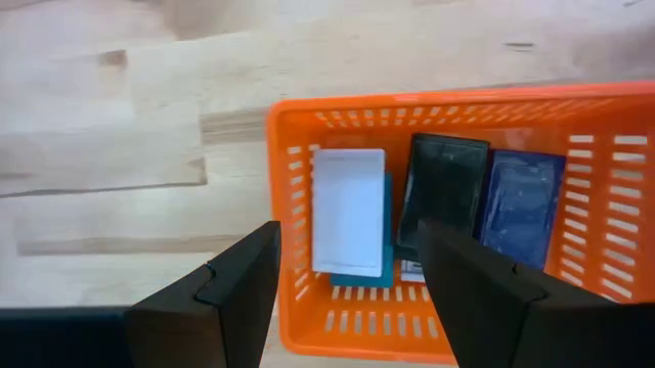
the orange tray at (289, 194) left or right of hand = Left.
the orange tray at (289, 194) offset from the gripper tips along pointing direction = 43mm.
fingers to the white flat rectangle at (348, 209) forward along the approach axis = 53mm.
